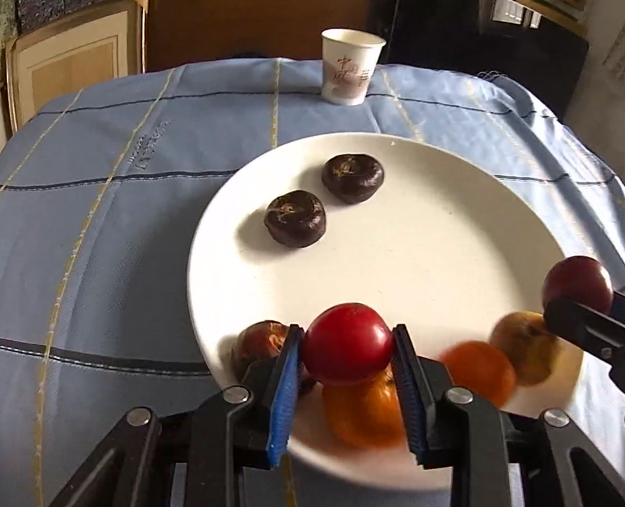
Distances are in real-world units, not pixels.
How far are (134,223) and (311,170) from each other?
145 mm

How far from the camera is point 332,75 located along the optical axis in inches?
13.38

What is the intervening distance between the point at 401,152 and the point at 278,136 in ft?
0.409

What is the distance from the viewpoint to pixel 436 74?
1.470 ft

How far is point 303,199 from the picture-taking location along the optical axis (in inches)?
8.20

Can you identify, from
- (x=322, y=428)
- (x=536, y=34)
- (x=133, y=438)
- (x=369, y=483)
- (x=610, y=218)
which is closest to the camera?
(x=133, y=438)

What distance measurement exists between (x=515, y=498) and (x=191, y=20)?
1309mm

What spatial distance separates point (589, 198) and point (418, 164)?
269 mm

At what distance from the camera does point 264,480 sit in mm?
133

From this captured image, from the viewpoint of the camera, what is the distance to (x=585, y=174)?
1.107 feet

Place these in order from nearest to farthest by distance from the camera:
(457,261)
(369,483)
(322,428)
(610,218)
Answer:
1. (369,483)
2. (322,428)
3. (457,261)
4. (610,218)

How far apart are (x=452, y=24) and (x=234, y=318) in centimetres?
124.0

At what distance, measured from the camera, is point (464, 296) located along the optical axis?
0.671 ft

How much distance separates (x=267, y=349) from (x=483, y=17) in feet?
4.360

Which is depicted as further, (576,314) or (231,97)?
(231,97)

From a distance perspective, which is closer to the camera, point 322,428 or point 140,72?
point 322,428

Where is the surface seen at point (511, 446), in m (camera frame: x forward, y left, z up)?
(0.058, -0.047, -0.048)

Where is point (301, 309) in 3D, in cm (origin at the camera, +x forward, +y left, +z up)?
(18.9, 0.7, -3.3)

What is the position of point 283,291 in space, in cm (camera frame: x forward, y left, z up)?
(19.5, 1.7, -2.3)

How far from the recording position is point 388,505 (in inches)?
4.97

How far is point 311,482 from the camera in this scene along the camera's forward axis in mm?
134

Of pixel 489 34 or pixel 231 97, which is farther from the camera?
pixel 489 34

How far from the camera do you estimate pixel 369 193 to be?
0.788 ft
